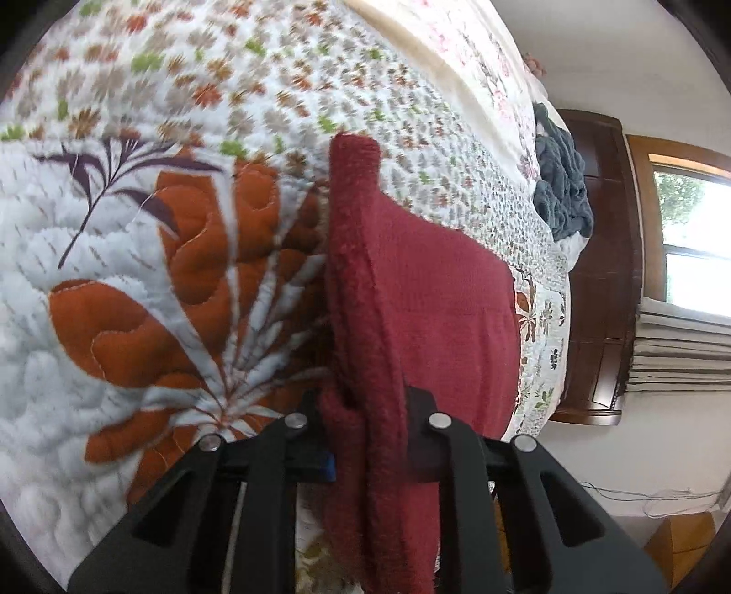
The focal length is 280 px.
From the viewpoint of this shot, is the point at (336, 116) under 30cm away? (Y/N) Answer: Y
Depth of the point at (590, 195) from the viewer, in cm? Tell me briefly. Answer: Looking through the camera, the point at (590, 195) is about 104.6cm away.
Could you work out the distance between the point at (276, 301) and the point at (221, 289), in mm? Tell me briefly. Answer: The segment joining the point at (276, 301) and the point at (221, 289) has a length of 26mm.
